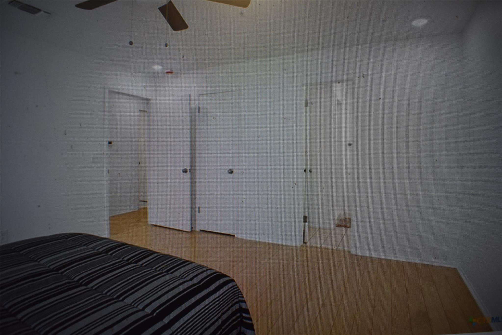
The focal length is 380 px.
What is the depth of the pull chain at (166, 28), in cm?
224.5
